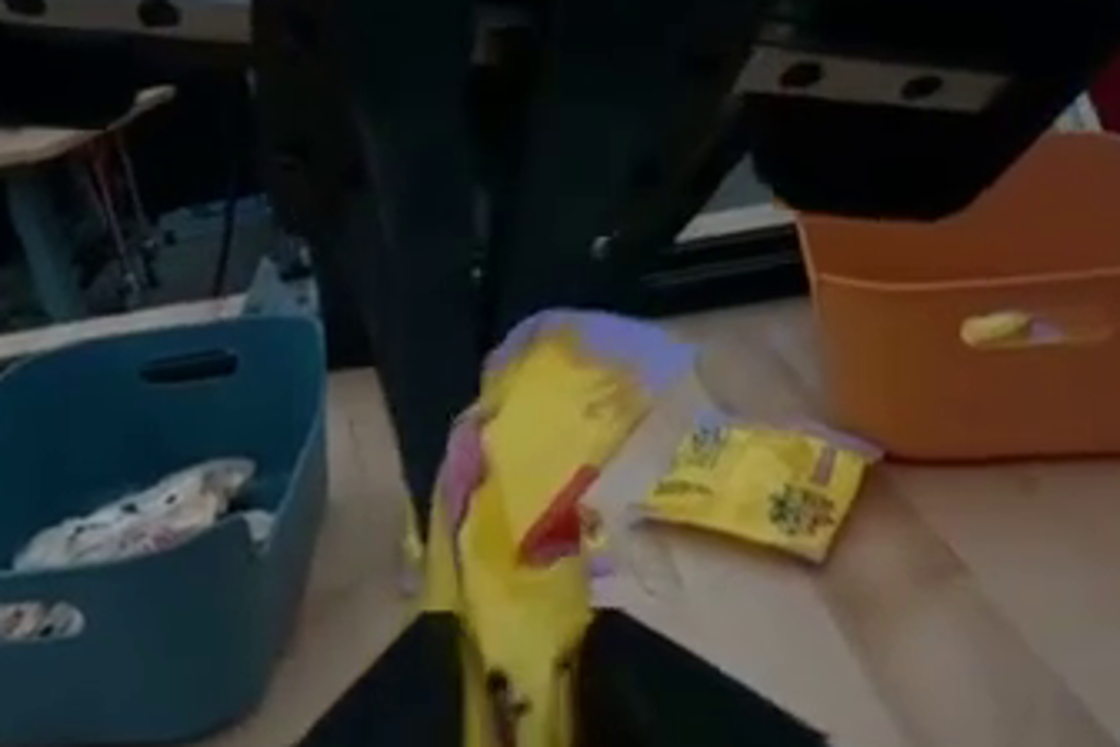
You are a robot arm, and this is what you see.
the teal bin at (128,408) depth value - 49 centimeters.
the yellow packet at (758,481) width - 7 centimeters.
